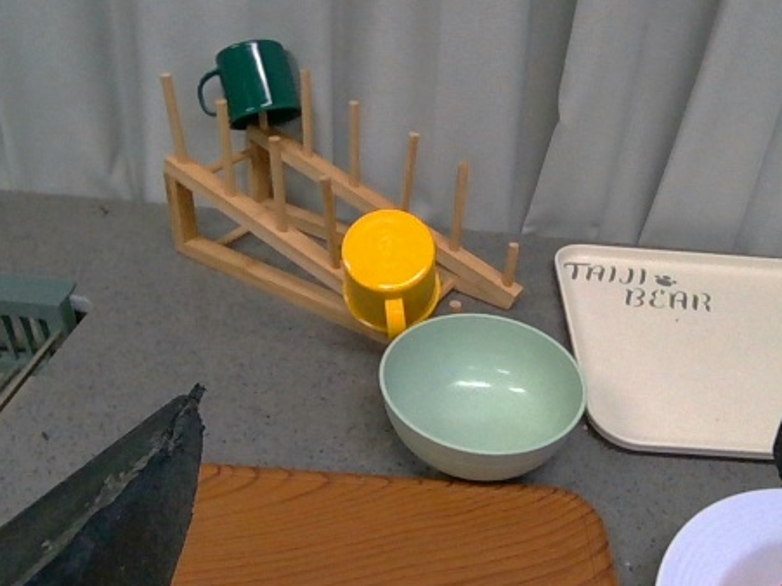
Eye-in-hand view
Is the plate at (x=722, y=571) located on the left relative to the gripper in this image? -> nope
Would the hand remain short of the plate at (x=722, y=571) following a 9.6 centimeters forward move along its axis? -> yep
